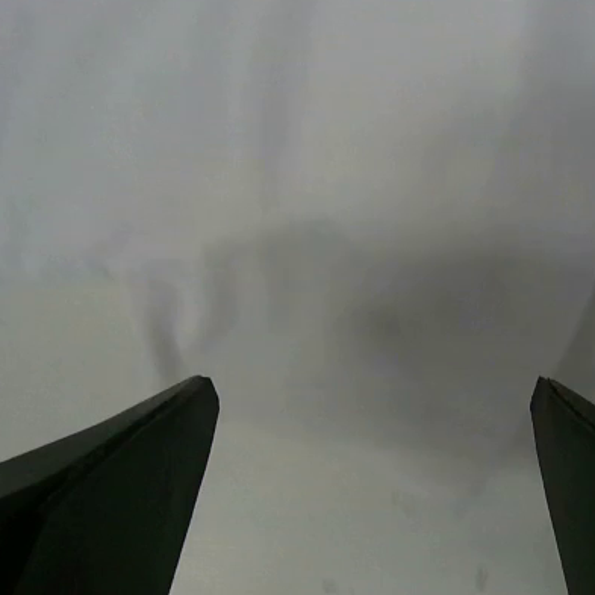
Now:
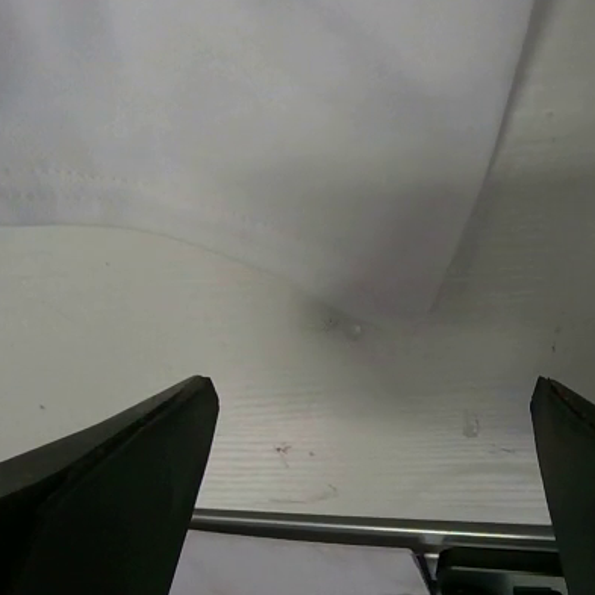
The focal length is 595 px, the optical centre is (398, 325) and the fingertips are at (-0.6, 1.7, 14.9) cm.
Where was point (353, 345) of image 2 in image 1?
[397, 509]
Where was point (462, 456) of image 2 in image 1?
out of view
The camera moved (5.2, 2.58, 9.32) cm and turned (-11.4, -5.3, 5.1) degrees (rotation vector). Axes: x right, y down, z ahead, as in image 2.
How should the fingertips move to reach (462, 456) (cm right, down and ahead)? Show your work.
In image 1: out of view, so can't triangulate
Depth ≈ 21.6 cm
Right of the camera = (x - centre x) * depth / focal length = (462 - 398) * 21.6 / 595 = 2.3 cm
Down from the camera = (y - centre y) * depth / focal length = (456 - 325) * 21.6 / 595 = 4.8 cm
From the fingertips = (right, down, depth) - fingertips = (2.3, 4.8, 21.6) - (-0.6, 1.7, 14.9) = (2.9, 3.1, 6.7) cm
Between the fingers? no
